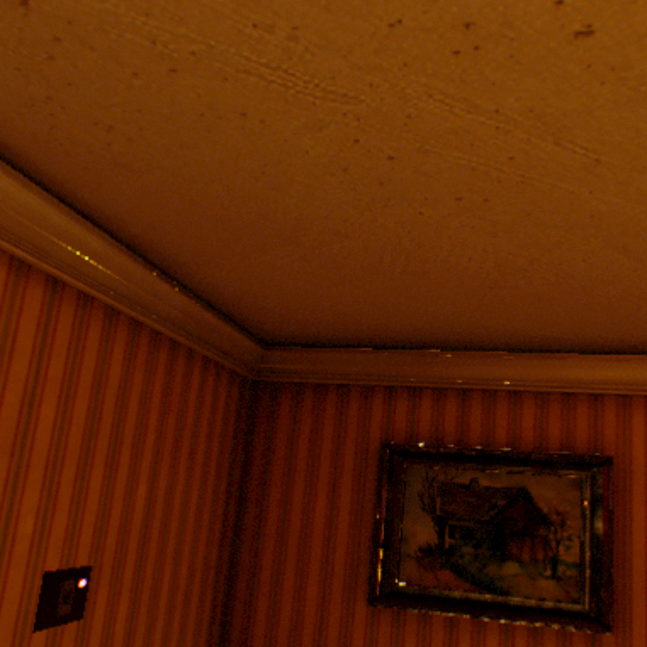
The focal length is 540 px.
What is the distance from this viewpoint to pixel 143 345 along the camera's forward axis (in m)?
2.75

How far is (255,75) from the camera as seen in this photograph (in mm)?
1423

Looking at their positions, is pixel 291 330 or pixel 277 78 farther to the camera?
pixel 291 330

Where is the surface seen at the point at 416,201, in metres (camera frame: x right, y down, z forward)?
(0.32, -0.39, 1.83)

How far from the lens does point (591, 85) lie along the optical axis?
1.27 metres

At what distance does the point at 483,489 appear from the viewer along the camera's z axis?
123 inches

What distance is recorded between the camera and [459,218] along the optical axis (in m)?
1.89

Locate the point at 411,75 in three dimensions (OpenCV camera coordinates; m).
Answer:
(0.22, -0.56, 1.34)

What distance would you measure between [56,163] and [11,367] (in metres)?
0.72

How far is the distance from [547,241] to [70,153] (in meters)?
1.60

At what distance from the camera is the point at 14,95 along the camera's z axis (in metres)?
1.65

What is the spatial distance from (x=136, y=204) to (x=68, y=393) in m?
0.80

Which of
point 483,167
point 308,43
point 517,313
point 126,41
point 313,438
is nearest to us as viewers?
point 308,43

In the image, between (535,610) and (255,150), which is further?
(535,610)

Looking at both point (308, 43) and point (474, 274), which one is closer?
point (308, 43)

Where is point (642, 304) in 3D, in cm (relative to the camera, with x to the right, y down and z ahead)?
(147, -8, 237)

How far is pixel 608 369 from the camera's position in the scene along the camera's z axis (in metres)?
3.08

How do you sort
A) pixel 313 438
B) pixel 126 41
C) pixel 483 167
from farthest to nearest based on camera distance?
pixel 313 438 > pixel 483 167 > pixel 126 41

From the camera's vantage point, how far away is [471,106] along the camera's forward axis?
4.57ft

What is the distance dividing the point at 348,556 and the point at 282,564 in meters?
0.44

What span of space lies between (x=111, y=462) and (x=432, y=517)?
6.00 ft

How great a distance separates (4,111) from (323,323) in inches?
71.5

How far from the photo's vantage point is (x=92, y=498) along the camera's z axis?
2379 mm
